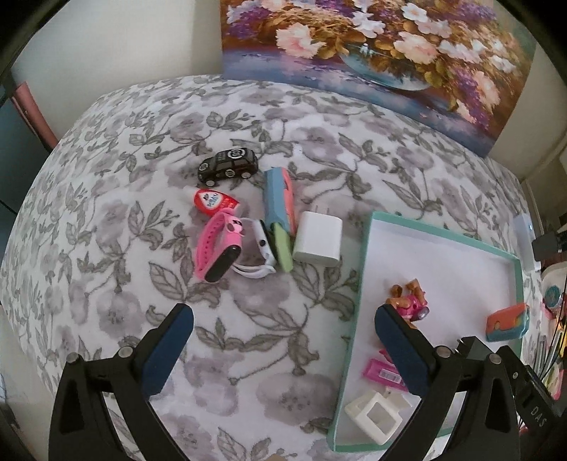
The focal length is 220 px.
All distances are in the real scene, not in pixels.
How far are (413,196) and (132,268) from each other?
35.3 cm

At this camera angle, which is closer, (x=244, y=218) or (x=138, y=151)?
(x=244, y=218)

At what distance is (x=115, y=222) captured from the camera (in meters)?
0.222

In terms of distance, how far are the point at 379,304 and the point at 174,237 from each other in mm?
225

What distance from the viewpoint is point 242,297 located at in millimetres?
197

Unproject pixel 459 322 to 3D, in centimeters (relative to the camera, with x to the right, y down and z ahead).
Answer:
(20.9, 9.3, 18.1)

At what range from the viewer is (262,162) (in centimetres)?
25.5

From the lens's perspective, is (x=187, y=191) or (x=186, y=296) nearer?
(x=186, y=296)

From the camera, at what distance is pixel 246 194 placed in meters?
0.237

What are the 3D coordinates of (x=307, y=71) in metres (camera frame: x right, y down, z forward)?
(0.046, -0.313, 0.304)

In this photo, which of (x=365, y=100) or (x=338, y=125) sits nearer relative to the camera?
(x=338, y=125)

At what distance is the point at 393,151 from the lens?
271 millimetres

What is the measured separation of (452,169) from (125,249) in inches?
19.45

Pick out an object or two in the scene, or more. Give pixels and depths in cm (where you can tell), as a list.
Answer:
- small red tag [213,202]: 21.1 cm
- teal-rimmed white tray [365,270]
- white cube charger [318,239]: 19.2 cm
- green stick [282,245]: 18.5 cm
- black toy car [229,167]: 22.9 cm
- flower-patterned bench cloth [117,220]: 22.3 cm

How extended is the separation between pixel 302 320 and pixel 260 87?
39.2 centimetres

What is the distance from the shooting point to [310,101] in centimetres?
31.0

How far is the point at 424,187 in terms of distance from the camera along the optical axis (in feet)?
0.818

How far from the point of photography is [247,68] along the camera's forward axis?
0.320 m
